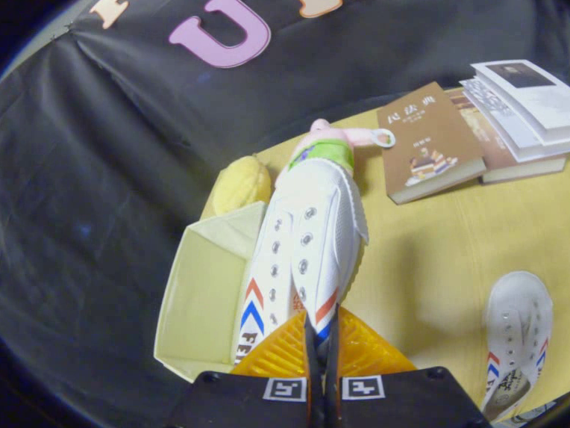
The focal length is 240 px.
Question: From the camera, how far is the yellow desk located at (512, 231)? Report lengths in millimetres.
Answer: 235 mm

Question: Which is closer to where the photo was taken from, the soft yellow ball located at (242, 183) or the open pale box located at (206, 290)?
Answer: the open pale box

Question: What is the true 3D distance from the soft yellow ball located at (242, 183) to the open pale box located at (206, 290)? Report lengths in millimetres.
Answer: 283 mm

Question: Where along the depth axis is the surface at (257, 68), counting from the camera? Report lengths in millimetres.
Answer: 652 mm

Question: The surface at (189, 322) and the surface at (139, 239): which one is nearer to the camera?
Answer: the surface at (189, 322)

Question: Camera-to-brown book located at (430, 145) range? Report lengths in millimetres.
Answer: 339 mm

